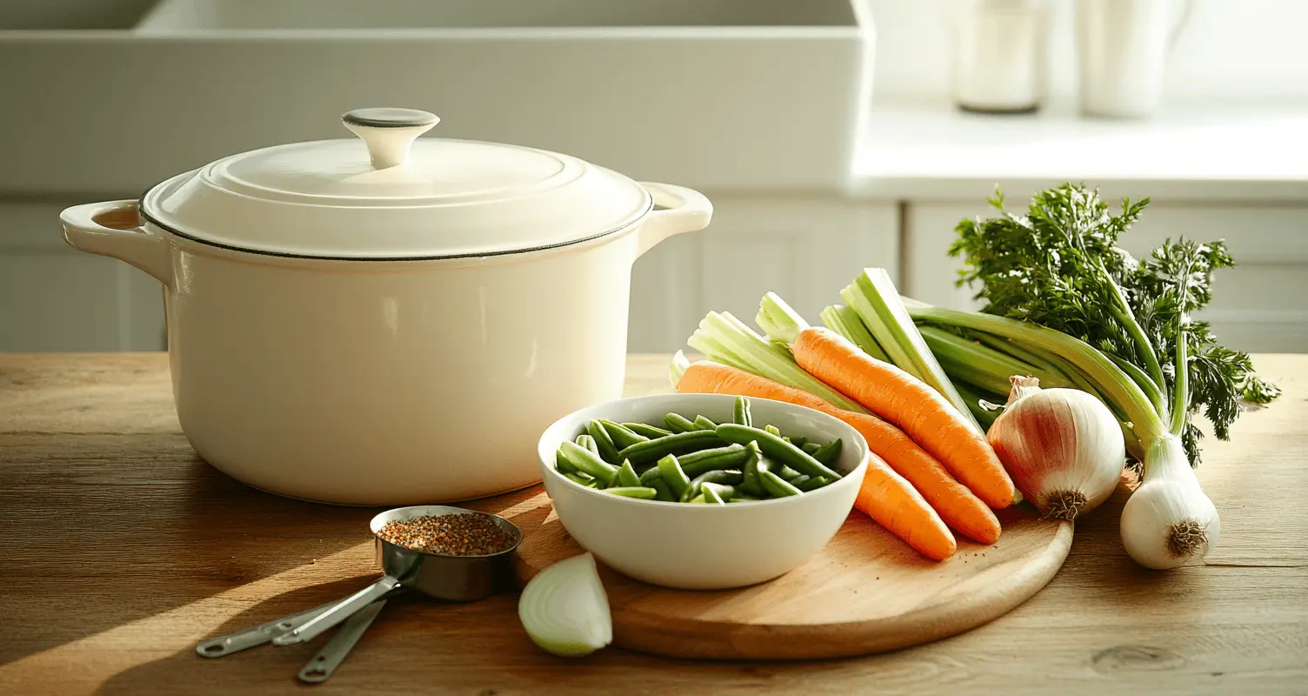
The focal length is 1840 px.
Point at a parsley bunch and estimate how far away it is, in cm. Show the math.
Pixel: (1115, 301)
Edges: (965, 220), (1269, 400)
Size in the image = sqrt((1269 - 965)**2 + (400 - 220)**2) = 353 px
Physical size ~ 19.9 cm
Depth = focal length * physical size / size in the image = 1840 * 19.9 / 353 = 103.7 cm
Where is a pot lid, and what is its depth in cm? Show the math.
Pixel: (397, 195)
Edges: (142, 199), (648, 195)
Size in the image = sqrt((648 - 142)**2 + (199 - 195)**2) = 506 px
Physical size ~ 24.7 cm
Depth = focal length * physical size / size in the image = 1840 * 24.7 / 506 = 89.8 cm
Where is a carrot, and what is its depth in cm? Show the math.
Pixel: (877, 443)
Edges: (695, 364), (998, 521)
Size in the image = sqrt((998 - 695)**2 + (521 - 364)**2) = 341 px
Physical size ~ 17.6 cm
Depth = focal length * physical size / size in the image = 1840 * 17.6 / 341 = 95.0 cm
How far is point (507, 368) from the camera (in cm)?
91.0
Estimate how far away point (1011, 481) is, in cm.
92.2
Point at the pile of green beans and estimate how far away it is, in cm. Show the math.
Pixel: (696, 459)
Edges: (555, 457), (835, 462)
Size in the image = sqrt((835 - 555)**2 + (462 - 457)**2) = 280 px
Physical size ~ 13.1 cm
Depth = focal length * physical size / size in the image = 1840 * 13.1 / 280 = 86.1 cm
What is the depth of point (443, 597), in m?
0.86
